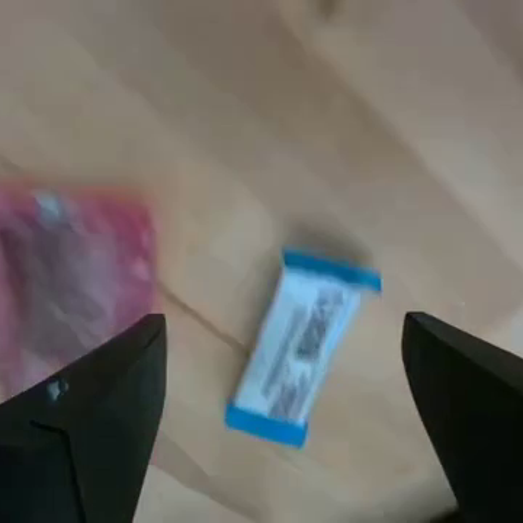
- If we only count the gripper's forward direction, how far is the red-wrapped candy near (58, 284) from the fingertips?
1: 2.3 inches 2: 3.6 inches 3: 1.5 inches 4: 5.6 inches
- 1
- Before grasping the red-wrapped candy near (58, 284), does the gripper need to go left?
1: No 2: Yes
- 2
